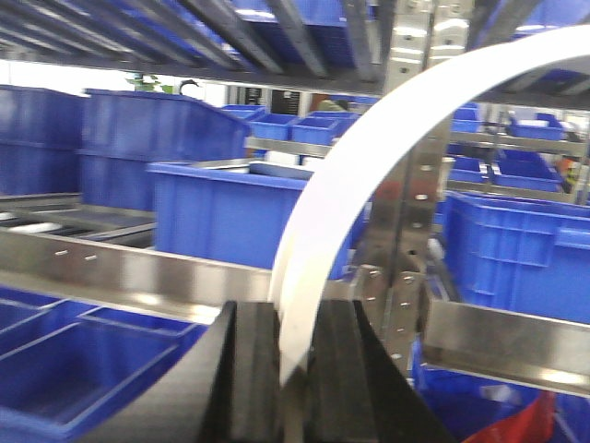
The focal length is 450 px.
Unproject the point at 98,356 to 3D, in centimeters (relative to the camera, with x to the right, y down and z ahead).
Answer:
(-65.0, 54.6, 160.6)

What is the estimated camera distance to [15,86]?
121.8 centimetres

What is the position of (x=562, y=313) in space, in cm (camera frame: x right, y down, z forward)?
(41.2, 16.8, 68.3)

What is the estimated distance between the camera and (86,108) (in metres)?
1.14

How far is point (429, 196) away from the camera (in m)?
0.68

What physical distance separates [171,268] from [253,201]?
170mm

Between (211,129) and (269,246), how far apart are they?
1.744 feet

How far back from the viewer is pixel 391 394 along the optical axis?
0.262ft

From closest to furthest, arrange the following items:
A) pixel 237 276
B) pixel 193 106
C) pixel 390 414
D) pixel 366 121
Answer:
pixel 390 414
pixel 366 121
pixel 237 276
pixel 193 106

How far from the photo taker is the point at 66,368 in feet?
4.96

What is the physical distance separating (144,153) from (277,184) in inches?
19.53

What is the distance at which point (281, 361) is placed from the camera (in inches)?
3.85

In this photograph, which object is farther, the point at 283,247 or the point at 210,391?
the point at 283,247

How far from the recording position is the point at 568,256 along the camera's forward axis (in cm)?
66.6

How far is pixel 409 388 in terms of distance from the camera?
81 millimetres

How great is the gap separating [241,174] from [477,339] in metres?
0.44

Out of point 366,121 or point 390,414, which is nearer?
point 390,414
